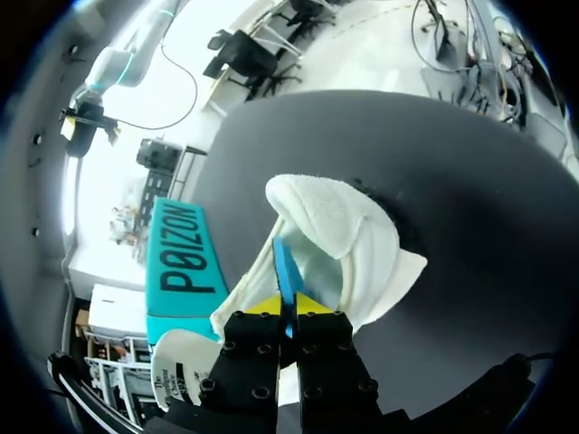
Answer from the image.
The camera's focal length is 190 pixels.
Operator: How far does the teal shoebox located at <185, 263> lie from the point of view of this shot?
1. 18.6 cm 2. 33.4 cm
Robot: 2
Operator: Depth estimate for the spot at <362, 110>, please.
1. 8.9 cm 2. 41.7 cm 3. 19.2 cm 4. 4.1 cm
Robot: 3
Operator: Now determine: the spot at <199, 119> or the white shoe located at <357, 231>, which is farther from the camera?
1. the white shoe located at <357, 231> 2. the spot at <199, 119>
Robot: 2
